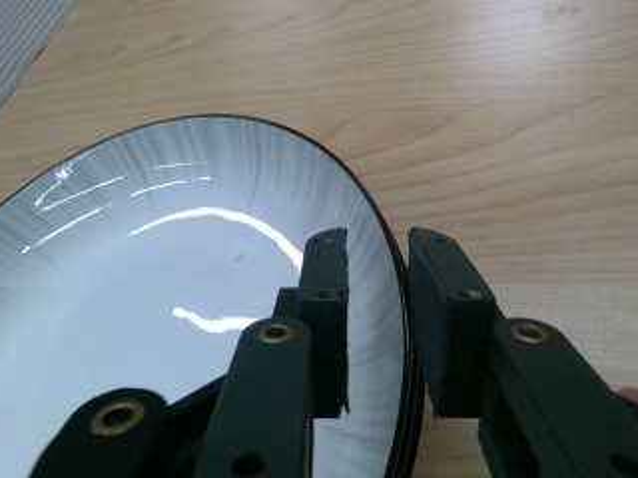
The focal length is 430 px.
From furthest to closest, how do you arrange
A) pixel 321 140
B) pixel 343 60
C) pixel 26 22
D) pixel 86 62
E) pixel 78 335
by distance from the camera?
pixel 26 22 → pixel 86 62 → pixel 343 60 → pixel 321 140 → pixel 78 335

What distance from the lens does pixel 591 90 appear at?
0.575 ft

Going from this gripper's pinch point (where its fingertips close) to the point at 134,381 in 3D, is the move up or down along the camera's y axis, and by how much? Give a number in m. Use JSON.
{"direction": "down", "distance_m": 0.045}

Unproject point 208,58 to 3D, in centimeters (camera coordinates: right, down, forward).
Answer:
(-6.9, -11.3, 27.4)

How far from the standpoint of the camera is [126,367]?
170 mm

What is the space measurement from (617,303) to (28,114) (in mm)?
363

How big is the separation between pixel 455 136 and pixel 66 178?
16.1 cm

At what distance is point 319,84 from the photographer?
0.229 m

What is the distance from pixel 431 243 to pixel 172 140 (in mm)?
122

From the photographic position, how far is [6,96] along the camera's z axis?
0.335 meters

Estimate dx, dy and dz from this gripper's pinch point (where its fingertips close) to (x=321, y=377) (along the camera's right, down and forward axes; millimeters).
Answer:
(-14, 15, -37)

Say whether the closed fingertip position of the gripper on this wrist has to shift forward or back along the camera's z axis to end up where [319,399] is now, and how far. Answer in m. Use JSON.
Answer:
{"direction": "back", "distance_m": 0.036}

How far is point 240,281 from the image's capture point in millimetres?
170

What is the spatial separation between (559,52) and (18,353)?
263 mm

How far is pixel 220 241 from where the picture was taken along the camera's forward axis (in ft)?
0.583

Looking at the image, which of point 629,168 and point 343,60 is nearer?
point 629,168

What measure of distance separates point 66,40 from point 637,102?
391 millimetres

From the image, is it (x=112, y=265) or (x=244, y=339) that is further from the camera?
(x=112, y=265)

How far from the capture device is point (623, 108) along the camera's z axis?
0.166 meters

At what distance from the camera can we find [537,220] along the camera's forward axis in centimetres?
15.5

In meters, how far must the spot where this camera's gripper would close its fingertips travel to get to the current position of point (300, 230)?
0.048

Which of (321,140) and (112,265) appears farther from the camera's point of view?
(321,140)

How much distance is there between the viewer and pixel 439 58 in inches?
8.31

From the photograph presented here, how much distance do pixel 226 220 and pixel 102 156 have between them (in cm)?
5.5

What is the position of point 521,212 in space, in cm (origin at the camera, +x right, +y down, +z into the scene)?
(7.6, -1.0, 15.9)

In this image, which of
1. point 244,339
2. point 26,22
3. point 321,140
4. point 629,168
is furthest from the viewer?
point 26,22

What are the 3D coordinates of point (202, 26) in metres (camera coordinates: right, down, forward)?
(-0.079, -0.144, 0.297)
